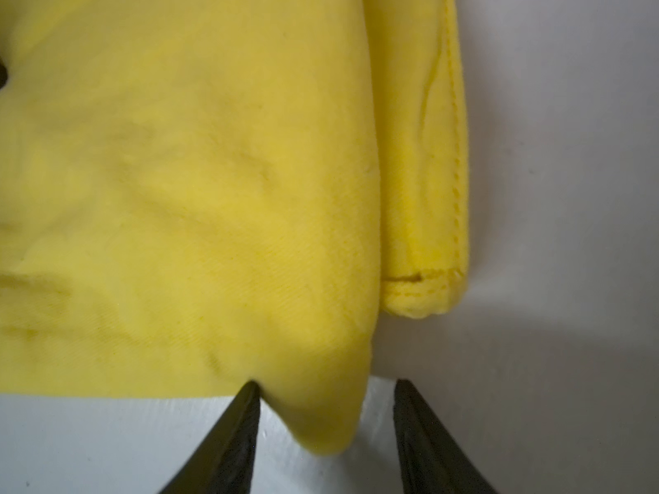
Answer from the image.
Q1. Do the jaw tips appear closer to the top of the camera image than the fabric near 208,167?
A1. No.

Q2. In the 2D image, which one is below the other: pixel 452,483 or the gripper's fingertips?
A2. Pixel 452,483 appears below the gripper's fingertips in the 2D image.

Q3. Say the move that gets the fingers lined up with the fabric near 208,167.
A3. Just 4.0 centimeters left and 6.7 centimeters up.

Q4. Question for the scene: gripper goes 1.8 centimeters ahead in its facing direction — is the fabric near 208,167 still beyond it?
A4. yes

